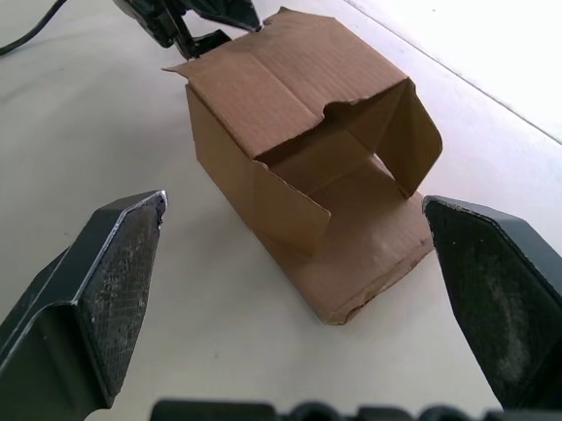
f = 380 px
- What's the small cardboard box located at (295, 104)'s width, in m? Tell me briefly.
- Just about 0.152m.
